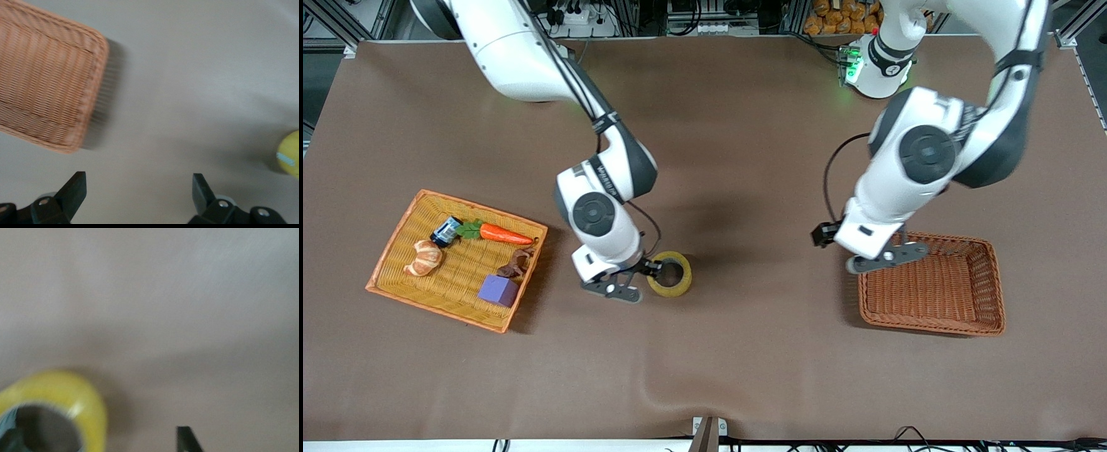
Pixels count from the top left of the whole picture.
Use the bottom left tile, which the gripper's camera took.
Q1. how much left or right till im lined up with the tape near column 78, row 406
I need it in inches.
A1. 0.8in left

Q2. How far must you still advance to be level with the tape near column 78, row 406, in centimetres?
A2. Around 5.3cm

